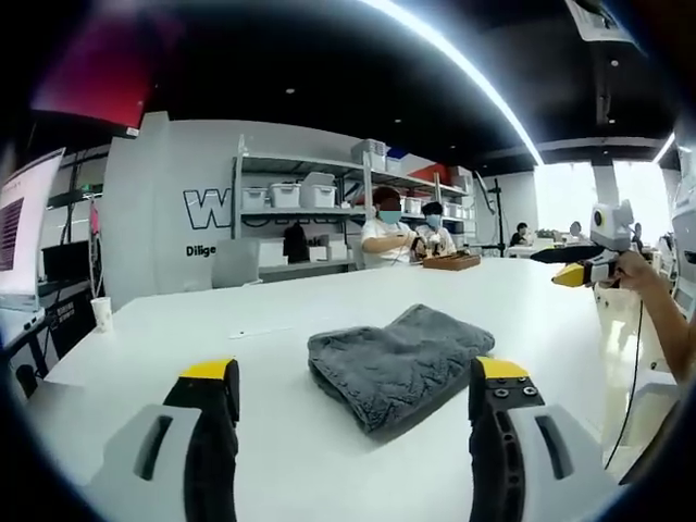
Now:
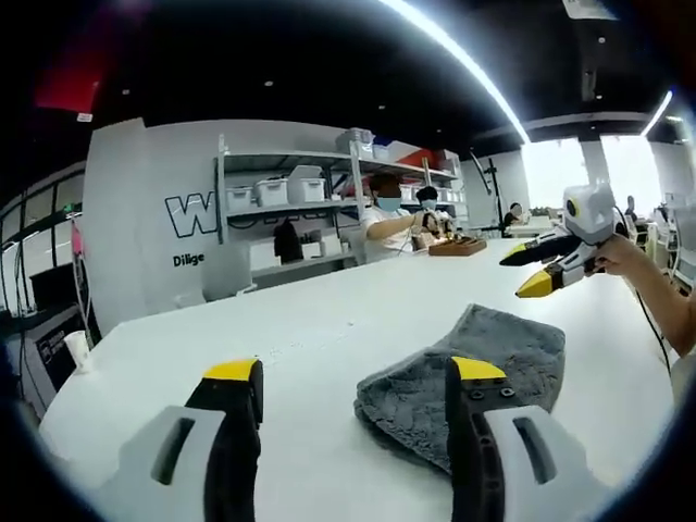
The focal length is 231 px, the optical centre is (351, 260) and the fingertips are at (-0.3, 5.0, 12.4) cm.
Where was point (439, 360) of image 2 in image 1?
[370, 334]
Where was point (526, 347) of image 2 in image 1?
[444, 337]
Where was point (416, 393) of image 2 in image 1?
[346, 350]
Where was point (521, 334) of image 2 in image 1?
[449, 330]
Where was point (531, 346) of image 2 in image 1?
[447, 337]
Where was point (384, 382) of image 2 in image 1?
[325, 339]
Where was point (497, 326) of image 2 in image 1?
[430, 322]
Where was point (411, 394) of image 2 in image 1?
[342, 350]
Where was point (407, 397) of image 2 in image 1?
[339, 352]
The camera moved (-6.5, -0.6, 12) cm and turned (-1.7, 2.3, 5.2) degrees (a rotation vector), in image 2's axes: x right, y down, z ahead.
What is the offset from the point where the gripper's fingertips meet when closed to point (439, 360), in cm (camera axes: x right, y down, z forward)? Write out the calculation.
Match in image 1: (370, 334)
Lens distortion: too large to triangulate
Depth ≈ 20.4 cm
Right of the camera ≈ 8.9 cm
Down from the camera ≈ 10.0 cm
Offset = (right, down, depth) - fingertips = (8.9, 10.0, 20.4) - (-0.3, 5.0, 12.4) = (9.2, 5.0, 8.0) cm
Is that point where the fingertips would close? no
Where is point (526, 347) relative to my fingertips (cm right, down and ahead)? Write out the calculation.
Match in image 1: (444, 337)
Lens distortion: too large to triangulate
Depth ≈ 18.8 cm
Right of the camera ≈ 19.6 cm
Down from the camera ≈ 9.7 cm
Offset = (right, down, depth) - fingertips = (19.6, 9.7, 18.8) - (-0.3, 5.0, 12.4) = (19.9, 4.7, 6.4) cm
Is that point where the fingertips would close? no
